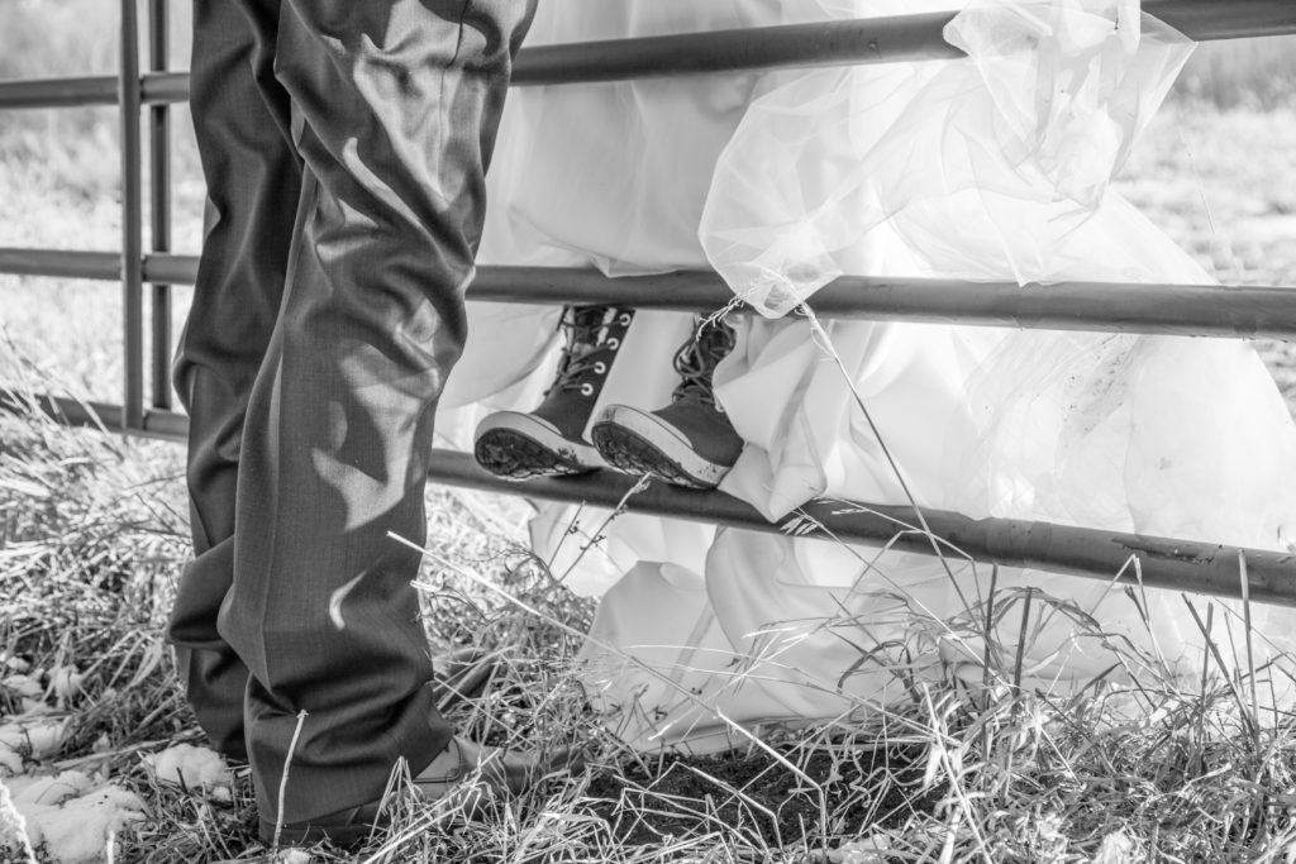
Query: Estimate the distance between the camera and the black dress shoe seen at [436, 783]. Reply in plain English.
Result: Maybe 5.8 ft.
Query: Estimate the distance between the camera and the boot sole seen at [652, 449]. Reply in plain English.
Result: Maybe 6.0 ft.
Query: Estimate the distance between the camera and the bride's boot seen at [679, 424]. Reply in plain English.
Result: Maybe 6.2 ft.
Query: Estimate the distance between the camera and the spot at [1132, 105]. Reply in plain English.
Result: Maybe 5.4 ft.
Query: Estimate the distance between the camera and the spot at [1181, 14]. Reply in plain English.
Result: Maybe 5.4 ft.
